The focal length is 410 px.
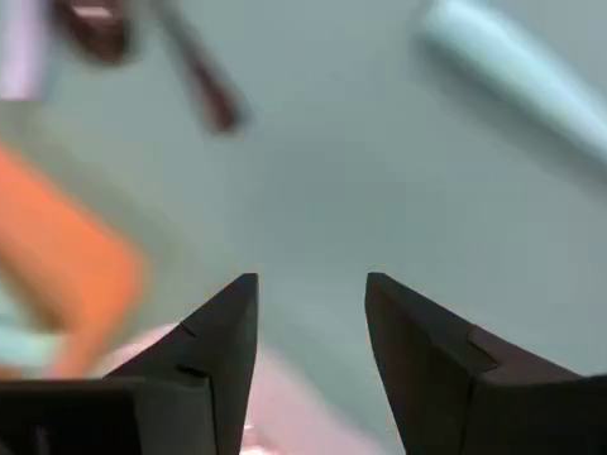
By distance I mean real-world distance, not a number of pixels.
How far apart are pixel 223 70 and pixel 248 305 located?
0.15m

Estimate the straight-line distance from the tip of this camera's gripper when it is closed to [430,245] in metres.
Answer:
0.10

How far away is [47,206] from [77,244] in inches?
1.05

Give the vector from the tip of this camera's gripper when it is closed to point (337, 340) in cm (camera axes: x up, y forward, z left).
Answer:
(-3.8, 9.9, -1.1)

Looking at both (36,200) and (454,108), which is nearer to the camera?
(454,108)

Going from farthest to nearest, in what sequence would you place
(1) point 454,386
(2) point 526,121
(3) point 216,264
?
(3) point 216,264, (2) point 526,121, (1) point 454,386

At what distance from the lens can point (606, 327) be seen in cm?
19.3

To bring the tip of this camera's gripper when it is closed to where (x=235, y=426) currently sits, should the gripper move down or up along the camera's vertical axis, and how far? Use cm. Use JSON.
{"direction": "down", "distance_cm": 1.9}

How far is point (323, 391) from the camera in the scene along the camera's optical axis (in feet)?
0.69

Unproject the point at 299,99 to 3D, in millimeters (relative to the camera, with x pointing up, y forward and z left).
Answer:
(61, 197, 2)

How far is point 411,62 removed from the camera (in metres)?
0.19

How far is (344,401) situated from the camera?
210 millimetres

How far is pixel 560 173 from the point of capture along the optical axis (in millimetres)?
187

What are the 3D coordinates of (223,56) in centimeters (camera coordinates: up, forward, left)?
(8.4, 19.9, 3.9)

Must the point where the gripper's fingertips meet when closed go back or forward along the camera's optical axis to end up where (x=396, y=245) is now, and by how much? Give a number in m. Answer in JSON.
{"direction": "forward", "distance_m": 0.090}

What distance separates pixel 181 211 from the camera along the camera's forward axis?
0.689 ft

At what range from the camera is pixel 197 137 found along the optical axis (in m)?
0.20

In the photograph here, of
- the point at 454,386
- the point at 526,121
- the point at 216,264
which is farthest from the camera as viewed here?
the point at 216,264

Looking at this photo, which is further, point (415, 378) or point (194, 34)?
point (194, 34)

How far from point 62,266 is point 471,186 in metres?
0.21

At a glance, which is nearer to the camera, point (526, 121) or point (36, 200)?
point (526, 121)

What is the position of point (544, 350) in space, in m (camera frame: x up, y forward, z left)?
(-0.058, 0.197, -0.113)

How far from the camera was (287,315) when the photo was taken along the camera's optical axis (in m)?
0.21

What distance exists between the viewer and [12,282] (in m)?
0.22

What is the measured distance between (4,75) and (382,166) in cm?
20.6

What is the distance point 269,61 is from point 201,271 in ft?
0.36

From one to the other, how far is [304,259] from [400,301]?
0.391 feet
